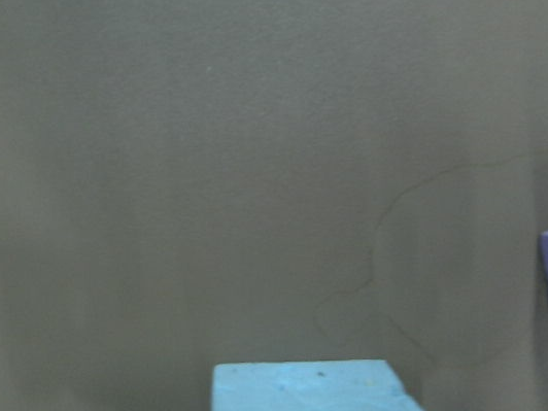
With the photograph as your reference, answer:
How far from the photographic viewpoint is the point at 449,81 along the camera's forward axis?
16.0 centimetres

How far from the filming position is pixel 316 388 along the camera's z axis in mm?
146

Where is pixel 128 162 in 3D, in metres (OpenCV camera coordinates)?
(-0.048, -0.014, 0.154)

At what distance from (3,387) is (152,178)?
88 millimetres

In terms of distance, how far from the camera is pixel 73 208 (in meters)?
0.154

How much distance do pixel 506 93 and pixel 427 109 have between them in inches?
1.07

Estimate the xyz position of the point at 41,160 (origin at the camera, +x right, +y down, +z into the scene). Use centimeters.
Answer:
(-7.6, -1.5, 15.2)

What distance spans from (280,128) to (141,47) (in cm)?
5.2

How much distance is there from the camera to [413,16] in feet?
0.515

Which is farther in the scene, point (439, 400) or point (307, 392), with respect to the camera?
point (439, 400)

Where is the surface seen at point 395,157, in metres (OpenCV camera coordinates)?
(0.040, -0.016, 0.161)

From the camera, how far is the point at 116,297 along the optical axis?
0.518 ft

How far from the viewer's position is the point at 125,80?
15.2 cm

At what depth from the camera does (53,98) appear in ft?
0.493

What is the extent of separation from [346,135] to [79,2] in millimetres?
96

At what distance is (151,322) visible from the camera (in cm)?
16.0

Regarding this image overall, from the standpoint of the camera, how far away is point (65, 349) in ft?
0.519

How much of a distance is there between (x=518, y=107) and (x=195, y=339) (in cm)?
13.4

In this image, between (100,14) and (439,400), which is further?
(439,400)

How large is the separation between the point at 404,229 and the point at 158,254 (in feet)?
0.274
